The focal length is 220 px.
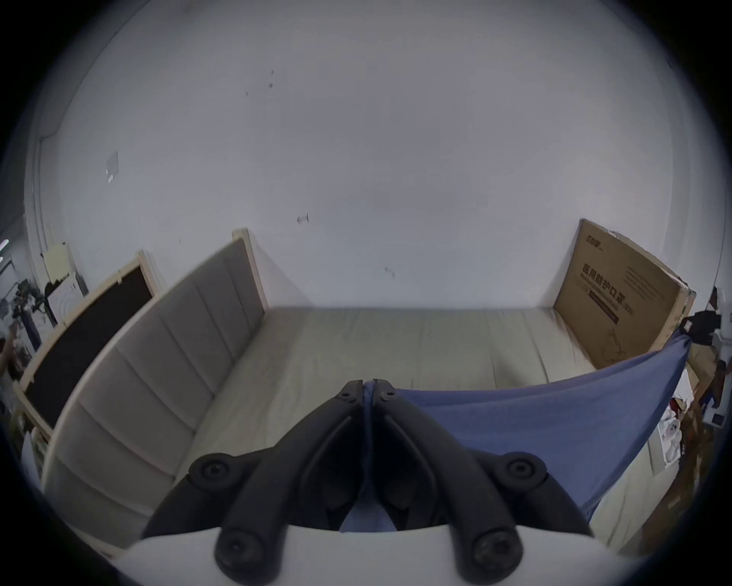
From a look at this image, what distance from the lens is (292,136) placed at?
0.605m

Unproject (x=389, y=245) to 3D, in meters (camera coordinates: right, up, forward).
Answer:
(0.088, 0.183, 0.808)

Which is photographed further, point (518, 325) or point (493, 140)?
point (518, 325)

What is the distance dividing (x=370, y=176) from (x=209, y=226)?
753 mm

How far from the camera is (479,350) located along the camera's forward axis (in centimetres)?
69.3

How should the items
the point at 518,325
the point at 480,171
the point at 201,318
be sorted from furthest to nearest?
1. the point at 518,325
2. the point at 480,171
3. the point at 201,318

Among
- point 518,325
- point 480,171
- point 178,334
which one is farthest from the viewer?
point 518,325

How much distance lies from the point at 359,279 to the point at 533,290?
838 mm

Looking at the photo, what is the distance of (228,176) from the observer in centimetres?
68.0

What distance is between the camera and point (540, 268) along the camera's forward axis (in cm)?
78.4

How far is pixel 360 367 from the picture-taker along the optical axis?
667 millimetres

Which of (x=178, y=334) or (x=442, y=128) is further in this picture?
(x=442, y=128)

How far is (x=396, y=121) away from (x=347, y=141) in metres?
0.178

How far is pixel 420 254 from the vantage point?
32.13 inches

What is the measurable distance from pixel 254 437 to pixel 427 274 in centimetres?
82.6

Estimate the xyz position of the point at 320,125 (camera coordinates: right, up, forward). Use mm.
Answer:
(-158, 574, 585)

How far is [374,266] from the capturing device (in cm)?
85.9

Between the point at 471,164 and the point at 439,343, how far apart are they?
65.1cm

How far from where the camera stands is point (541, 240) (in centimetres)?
71.7

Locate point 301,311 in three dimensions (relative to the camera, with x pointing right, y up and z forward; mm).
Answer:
(-290, -80, 938)

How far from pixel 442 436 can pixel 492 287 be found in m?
0.961

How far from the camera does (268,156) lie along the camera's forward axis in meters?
0.645

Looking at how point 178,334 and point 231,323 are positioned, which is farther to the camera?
point 231,323
